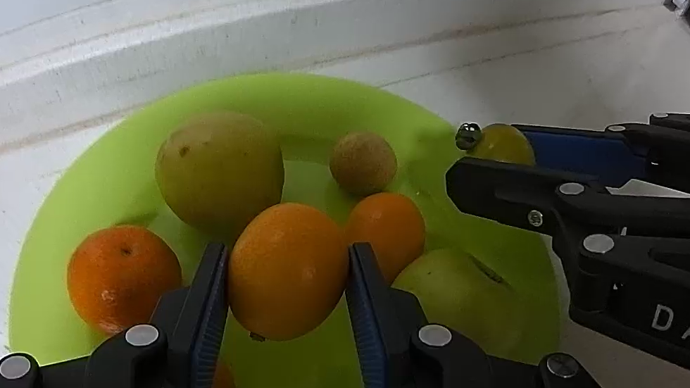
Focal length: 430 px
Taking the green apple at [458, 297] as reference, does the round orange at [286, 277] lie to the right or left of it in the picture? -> left
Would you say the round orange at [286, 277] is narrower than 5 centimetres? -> Yep
